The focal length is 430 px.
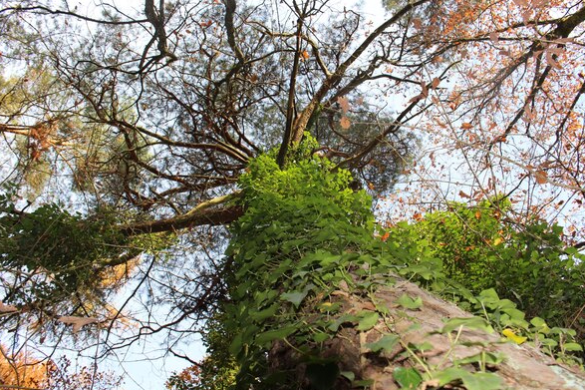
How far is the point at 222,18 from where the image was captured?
4.78 meters

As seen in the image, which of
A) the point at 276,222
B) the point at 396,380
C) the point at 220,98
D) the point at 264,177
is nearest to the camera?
the point at 396,380

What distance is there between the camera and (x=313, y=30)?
405 centimetres

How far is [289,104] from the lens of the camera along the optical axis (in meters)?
3.92

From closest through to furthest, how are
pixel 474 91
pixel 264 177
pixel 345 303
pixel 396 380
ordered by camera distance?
pixel 396 380, pixel 345 303, pixel 264 177, pixel 474 91

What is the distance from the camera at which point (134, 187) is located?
5.49 meters

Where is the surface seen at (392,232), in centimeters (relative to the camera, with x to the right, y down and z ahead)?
(63, 24, 274)

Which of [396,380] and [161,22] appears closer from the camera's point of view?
[396,380]

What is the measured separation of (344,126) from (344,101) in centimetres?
27

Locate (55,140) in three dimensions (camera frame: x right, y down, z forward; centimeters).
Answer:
(-230, -53, 414)

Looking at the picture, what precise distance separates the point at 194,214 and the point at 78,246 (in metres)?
1.11

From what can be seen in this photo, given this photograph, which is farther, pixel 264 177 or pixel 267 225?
pixel 264 177

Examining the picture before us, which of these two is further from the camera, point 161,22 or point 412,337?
point 161,22

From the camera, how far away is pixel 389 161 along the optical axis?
6.03 meters

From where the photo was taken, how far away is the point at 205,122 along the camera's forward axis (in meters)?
5.45

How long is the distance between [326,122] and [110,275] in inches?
140

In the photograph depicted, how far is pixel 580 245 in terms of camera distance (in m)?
3.40

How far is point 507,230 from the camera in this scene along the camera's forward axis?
344 centimetres

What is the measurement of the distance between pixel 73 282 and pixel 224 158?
8.69 feet

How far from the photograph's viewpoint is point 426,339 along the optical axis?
1.05 meters

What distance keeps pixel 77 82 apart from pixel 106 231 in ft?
5.27

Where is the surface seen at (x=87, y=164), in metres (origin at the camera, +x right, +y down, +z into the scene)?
(-1.64, -0.25, 3.42)

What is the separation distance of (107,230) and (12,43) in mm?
2372
